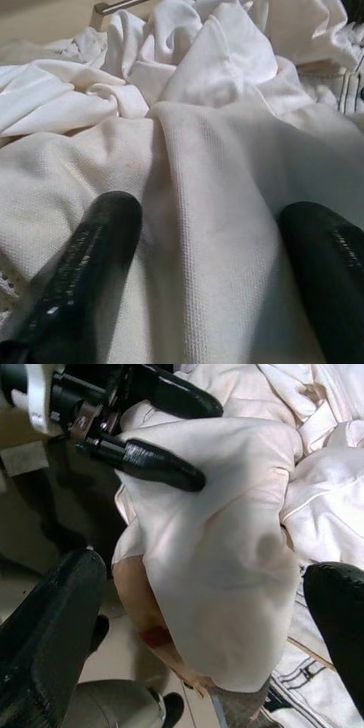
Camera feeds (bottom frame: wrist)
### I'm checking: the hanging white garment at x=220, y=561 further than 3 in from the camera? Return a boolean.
true

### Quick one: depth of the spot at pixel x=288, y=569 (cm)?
roughly 18 cm

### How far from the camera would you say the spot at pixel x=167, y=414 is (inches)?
roughly 9 in

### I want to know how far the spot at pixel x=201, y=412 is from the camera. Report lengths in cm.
roughly 22 cm

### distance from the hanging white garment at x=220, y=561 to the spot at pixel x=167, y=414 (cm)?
roughly 12 cm

